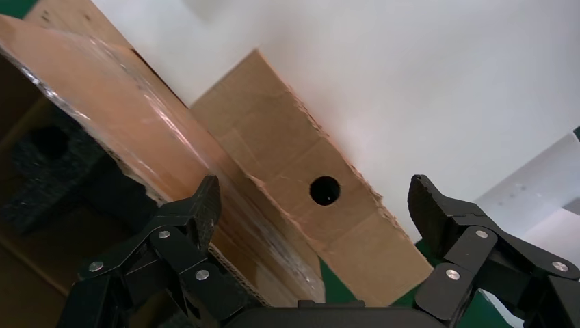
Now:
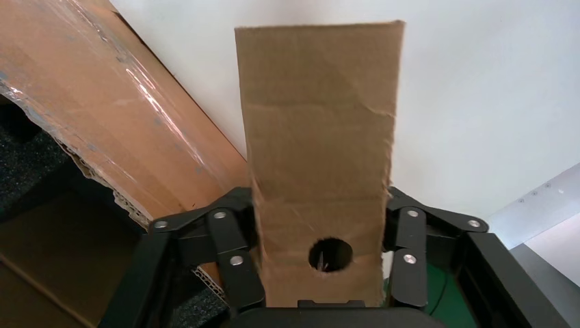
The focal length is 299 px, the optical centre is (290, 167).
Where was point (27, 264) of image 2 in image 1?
[49, 270]
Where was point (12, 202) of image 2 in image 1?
[41, 213]
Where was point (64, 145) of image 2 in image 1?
[111, 152]
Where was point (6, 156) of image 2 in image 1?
[38, 172]
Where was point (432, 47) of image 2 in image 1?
[394, 68]
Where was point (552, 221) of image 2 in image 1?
[532, 221]
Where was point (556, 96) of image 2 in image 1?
[501, 104]
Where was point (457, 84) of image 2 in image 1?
[418, 97]
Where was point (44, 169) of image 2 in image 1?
[69, 182]
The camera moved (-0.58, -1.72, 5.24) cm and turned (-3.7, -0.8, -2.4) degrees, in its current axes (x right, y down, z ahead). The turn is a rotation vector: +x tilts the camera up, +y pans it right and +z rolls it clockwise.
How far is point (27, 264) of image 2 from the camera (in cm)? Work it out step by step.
Same point in image 1: (49, 270)
Lens distortion: small
With the camera's turn undone = (49, 270) rotated by (3.7, 0.8, 2.4) degrees = (57, 238)
Disparity in x = 57 − 27 = 30 px
Pixels from centre = 57 − 290 = -233 px
Depth = (focal length × move right − pixels from centre × move ahead) ÷ disparity = (299 × (-0.58) − (-233) × 5.24) ÷ 30 = (-173.42 − (-1220.92)) ÷ 30 = 1047.5 ÷ 30 = 34.9 cm
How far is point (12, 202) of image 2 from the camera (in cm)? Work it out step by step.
Same point in image 1: (41, 213)
Lens distortion: small
With the camera's turn undone = (41, 213) rotated by (3.7, 0.8, 2.4) degrees = (48, 183)
Disparity in x = 48 − 12 = 36 px
Pixels from centre = 48 − 290 = -242 px
Depth = (focal length × move right − pixels from centre × move ahead) ÷ disparity = (299 × (-0.58) − (-242) × 5.24) ÷ 36 = (-173.42 − (-1268.08)) ÷ 36 = 1094.66 ÷ 36 = 30.4 cm
